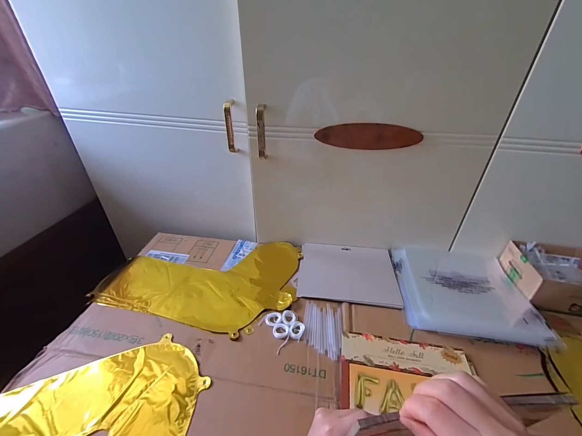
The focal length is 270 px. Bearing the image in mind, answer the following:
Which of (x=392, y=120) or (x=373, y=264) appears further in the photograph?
(x=392, y=120)

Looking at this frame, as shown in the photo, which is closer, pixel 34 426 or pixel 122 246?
pixel 34 426

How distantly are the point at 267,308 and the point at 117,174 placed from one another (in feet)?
1.992

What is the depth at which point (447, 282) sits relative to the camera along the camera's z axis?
1.838 feet

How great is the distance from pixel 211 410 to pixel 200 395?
2.6 cm

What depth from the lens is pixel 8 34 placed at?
0.719 metres

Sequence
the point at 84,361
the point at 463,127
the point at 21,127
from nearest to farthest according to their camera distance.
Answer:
the point at 84,361
the point at 463,127
the point at 21,127

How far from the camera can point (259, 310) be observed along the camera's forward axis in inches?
20.22

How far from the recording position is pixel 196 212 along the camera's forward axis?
0.967 metres

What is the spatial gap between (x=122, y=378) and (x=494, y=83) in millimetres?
826

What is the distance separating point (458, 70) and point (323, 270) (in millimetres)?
512

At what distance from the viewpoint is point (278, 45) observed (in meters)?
0.672

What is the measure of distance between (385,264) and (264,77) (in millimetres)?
464

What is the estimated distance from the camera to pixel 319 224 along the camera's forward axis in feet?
2.302

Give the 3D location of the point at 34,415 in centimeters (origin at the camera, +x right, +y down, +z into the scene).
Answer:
(-35.2, 27.2, 37.2)

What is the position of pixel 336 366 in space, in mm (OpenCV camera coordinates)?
(71, 233, 426)

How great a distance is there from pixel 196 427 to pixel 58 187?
0.956m

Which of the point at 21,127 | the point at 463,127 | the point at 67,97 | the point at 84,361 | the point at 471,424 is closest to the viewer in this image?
the point at 471,424

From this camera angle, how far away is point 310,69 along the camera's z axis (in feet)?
2.324

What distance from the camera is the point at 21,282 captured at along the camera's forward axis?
2.254 ft

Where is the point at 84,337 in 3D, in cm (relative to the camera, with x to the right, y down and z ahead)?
(-35.5, 20.5, 46.6)

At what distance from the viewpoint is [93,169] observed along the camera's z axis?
0.741 meters

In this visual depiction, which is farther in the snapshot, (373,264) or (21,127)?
(21,127)
